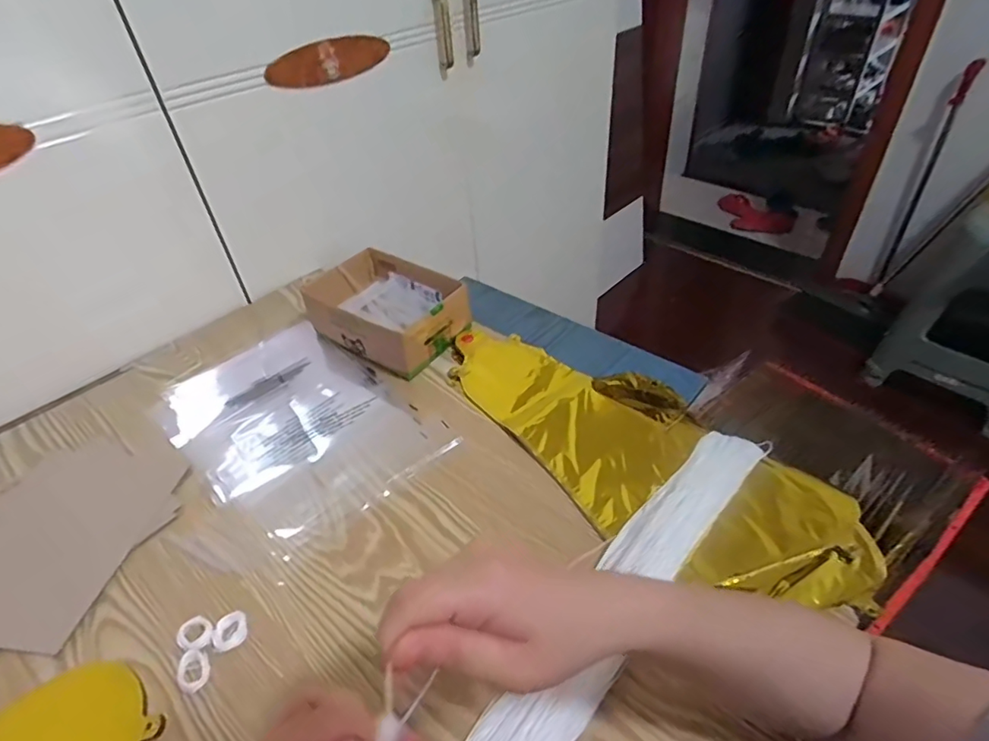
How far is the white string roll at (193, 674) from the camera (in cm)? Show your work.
Opposite edges: (192, 649), (192, 694)
Actual size ~ 3.4 cm
Apparent size = 694 - 649 = 45 px
Focal length ~ 540 px
Depth = focal length * actual size / apparent size = 540 * 3.4 / 45 = 40.8 cm
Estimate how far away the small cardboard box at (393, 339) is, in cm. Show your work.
Opposite edges: (311, 280), (450, 343)
Actual size ~ 19.4 cm
Apparent size = sqrt((450 - 311)**2 + (343 - 280)**2) = 153 px
Depth = focal length * actual size / apparent size = 540 * 19.4 / 153 = 68.5 cm
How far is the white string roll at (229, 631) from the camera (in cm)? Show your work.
Opposite edges: (229, 612), (229, 650)
Actual size ~ 3.0 cm
Apparent size = 650 - 612 = 38 px
Depth = focal length * actual size / apparent size = 540 * 3.0 / 38 = 42.6 cm
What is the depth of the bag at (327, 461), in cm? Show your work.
Opposite edges: (184, 549), (435, 416)
Actual size ~ 31.3 cm
Apparent size = sqrt((435 - 184)**2 + (549 - 416)**2) = 284 px
Depth = focal length * actual size / apparent size = 540 * 31.3 / 284 = 59.5 cm
